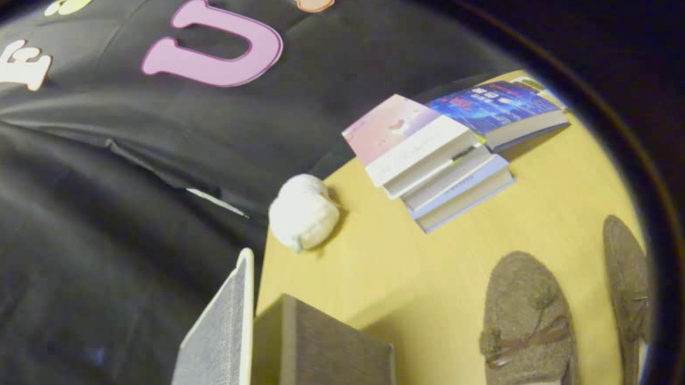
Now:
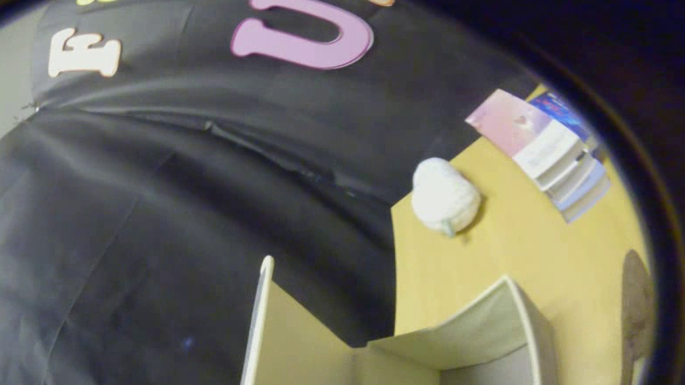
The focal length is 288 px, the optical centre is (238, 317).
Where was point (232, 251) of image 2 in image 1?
[105, 267]
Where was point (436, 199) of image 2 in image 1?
[291, 216]
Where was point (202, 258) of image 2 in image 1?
[75, 272]
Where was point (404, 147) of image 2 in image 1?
[287, 163]
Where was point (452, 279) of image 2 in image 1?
[302, 292]
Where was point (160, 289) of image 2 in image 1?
[36, 300]
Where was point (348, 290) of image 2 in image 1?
hidden
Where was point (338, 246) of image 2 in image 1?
[208, 261]
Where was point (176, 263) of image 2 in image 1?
[52, 276]
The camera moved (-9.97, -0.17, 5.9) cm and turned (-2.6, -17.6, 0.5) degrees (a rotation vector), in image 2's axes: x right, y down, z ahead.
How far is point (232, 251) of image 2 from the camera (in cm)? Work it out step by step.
Same point in image 1: (105, 267)
Lens distortion: too large to triangulate
Depth by eye ≈ 57.8 cm
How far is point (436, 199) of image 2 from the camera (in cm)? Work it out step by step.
Same point in image 1: (291, 216)
Lens distortion: too large to triangulate
Depth by eye ≈ 35.0 cm
